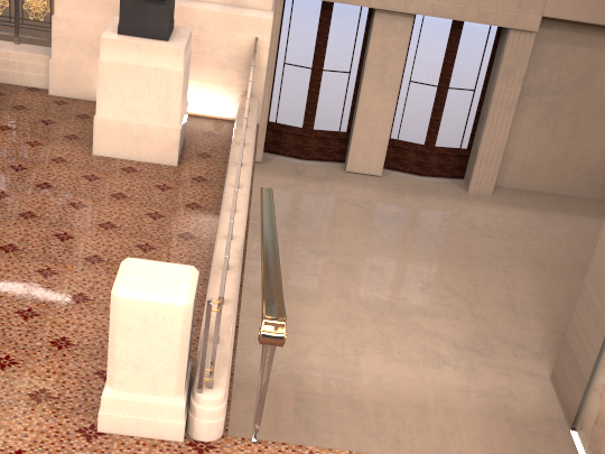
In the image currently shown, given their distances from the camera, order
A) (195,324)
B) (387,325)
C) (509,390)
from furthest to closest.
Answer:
1. (387,325)
2. (509,390)
3. (195,324)

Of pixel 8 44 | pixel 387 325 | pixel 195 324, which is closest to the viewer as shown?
pixel 195 324

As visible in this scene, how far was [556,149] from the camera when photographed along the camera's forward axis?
57.2 ft

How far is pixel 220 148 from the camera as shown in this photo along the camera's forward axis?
28.9 feet

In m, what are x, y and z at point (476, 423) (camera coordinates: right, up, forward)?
(1.93, -2.16, 10.81)

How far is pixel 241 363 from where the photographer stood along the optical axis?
11.2 m

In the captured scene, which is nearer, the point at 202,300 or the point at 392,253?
the point at 202,300

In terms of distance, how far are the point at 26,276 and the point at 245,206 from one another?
167 cm

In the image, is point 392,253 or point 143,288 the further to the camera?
point 392,253

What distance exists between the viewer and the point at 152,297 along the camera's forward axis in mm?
4630

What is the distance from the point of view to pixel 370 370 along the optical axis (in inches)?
452

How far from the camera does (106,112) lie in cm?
810

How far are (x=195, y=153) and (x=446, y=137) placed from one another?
923 centimetres

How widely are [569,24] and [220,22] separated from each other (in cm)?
903

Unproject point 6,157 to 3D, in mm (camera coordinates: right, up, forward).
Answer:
(-2352, 545, 7921)

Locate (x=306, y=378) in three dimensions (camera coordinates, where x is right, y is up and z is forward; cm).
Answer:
(5, -171, 1112)

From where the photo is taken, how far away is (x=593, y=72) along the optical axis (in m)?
16.9

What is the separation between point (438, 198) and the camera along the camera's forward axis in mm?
16671

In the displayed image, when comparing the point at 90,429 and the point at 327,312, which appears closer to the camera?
the point at 90,429

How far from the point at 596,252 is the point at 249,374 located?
4.09 metres

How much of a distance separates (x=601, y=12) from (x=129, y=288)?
12884 millimetres

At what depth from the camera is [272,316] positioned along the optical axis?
4659mm

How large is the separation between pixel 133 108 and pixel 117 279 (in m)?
3.57
